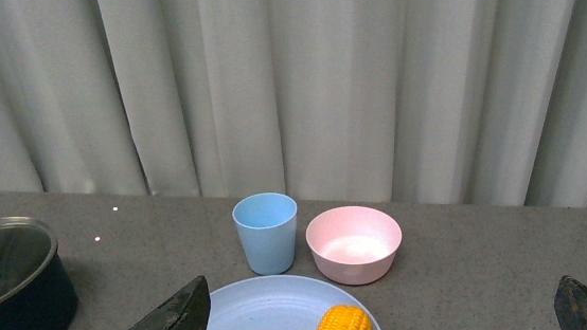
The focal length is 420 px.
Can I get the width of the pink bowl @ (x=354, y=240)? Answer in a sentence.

Width-wise, the pink bowl @ (x=354, y=240) comes in at 11.4 centimetres.

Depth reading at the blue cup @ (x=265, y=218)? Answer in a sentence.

From the lens, the blue cup @ (x=265, y=218) is about 55.1 centimetres away.

